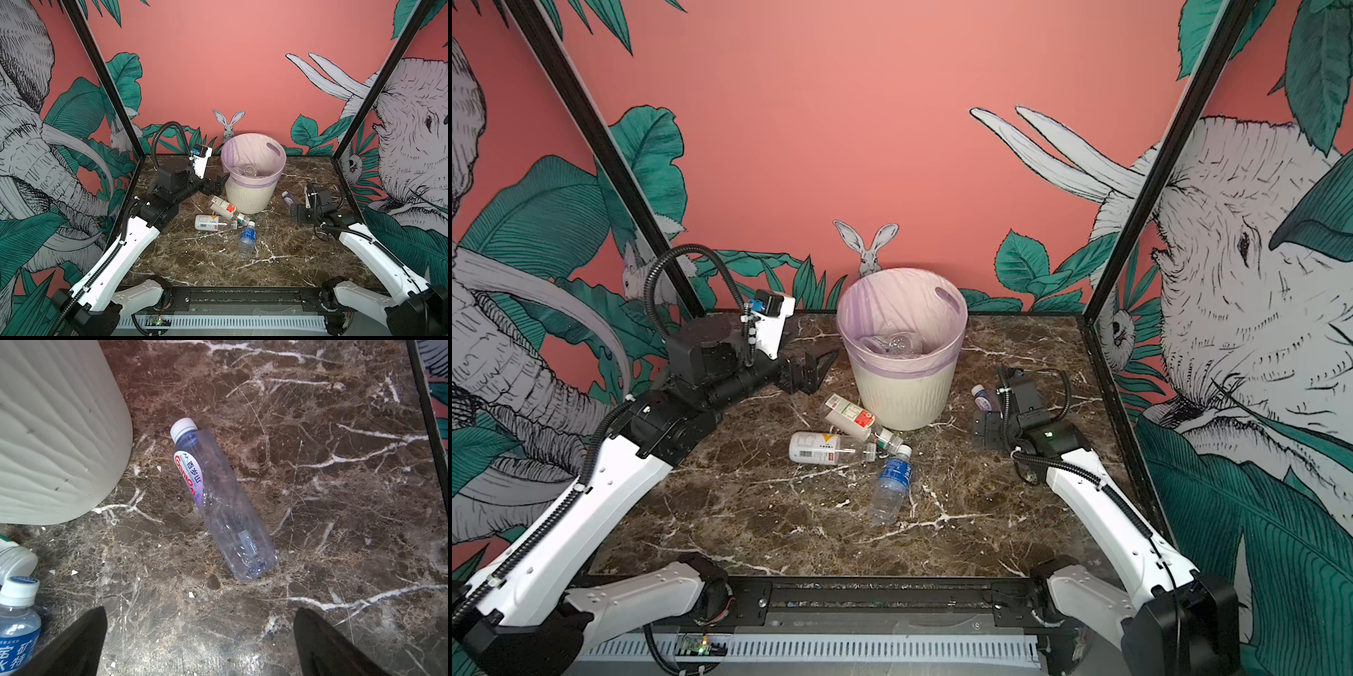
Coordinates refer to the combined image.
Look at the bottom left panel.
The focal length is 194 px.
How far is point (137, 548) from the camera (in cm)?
24.6
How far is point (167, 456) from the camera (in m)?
0.266
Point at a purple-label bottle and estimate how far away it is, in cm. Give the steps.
Pixel: (219, 497)
Edges: (177, 420), (262, 574)
Span in the image = √((262 - 177)² + (574 - 420)²) = 176 px
Real span ≈ 18.2 cm
Depth = focal length · real span / span in the image = 194 · 18.2 / 176 = 20.1 cm
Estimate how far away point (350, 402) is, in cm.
26.9
